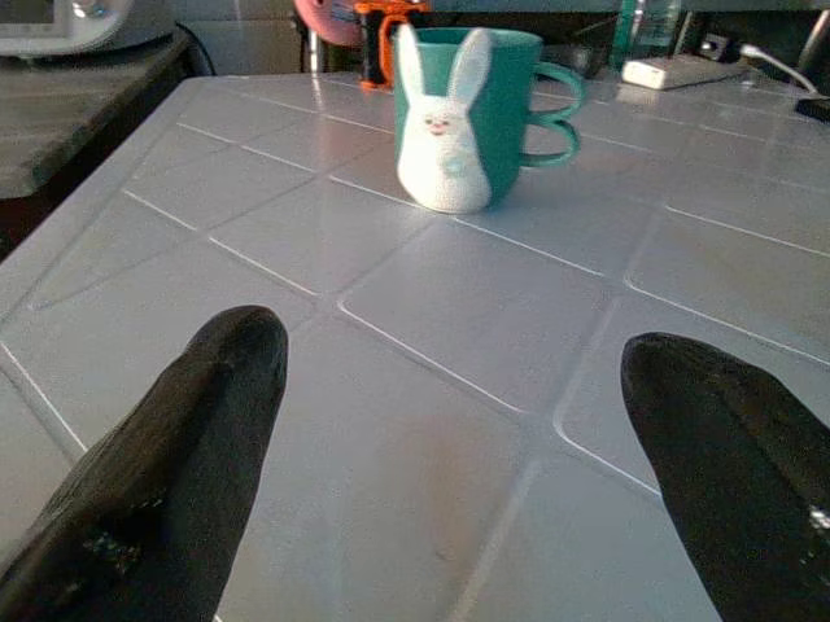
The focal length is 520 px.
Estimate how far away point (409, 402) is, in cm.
18.0
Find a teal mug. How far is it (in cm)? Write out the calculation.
Pixel: (462, 78)
Edge pixels: (482, 208), (490, 30)
Size in the image = sqrt((490 - 482)^2 + (208 - 30)^2) = 178 px
Physical size ≈ 9.3 cm
Depth = focal length * physical size / size in the image = 520 * 9.3 / 178 = 27.2 cm
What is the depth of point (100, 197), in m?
0.326
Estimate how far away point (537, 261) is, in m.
0.262
